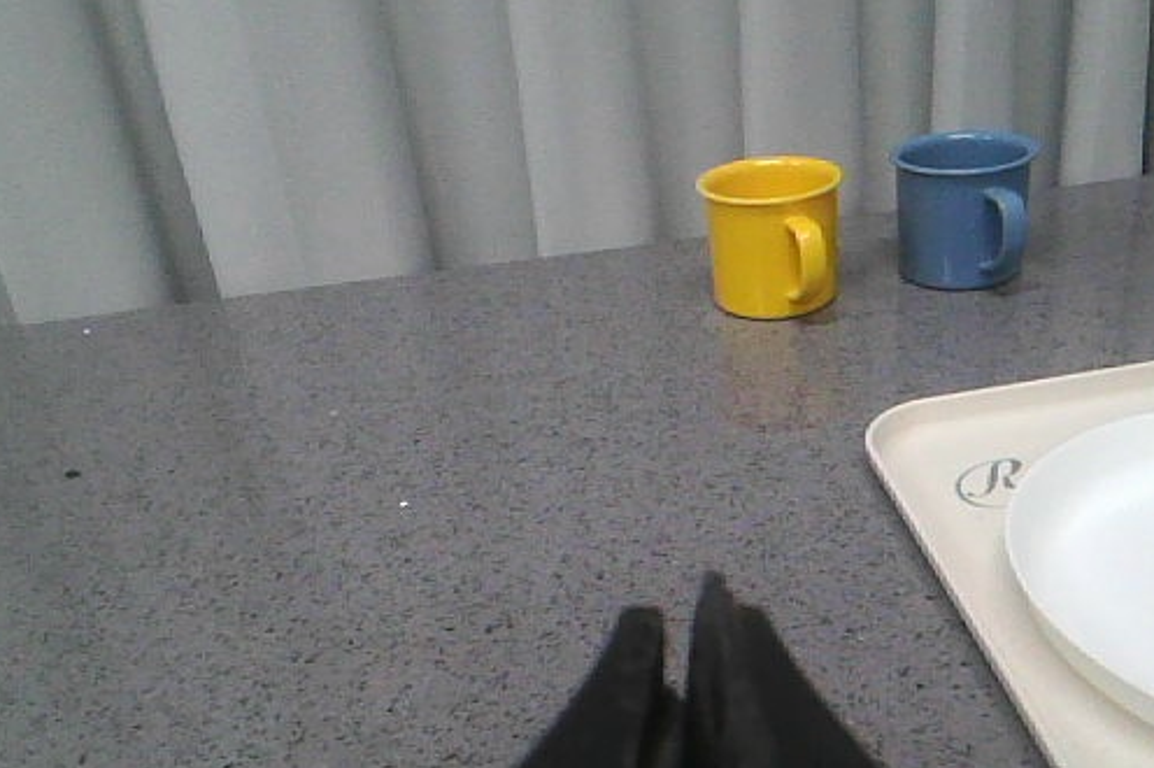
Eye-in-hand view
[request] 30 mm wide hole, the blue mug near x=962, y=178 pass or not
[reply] no
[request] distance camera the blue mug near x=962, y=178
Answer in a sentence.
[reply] The blue mug near x=962, y=178 sits about 585 mm away.
